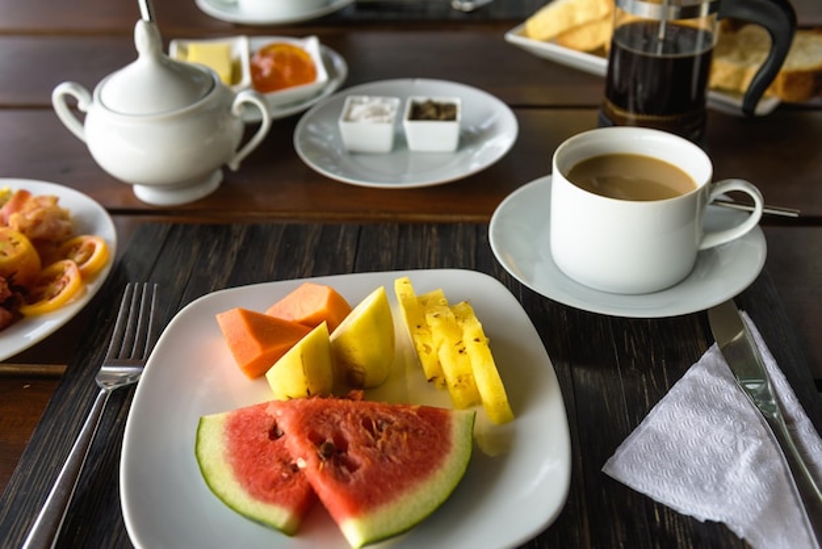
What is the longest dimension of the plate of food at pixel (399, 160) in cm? 15 cm
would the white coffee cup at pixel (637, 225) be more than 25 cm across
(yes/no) no
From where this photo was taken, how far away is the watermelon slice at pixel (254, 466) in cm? 54 cm
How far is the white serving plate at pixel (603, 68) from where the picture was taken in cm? 88 cm
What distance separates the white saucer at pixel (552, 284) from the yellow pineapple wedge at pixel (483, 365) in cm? 10 cm
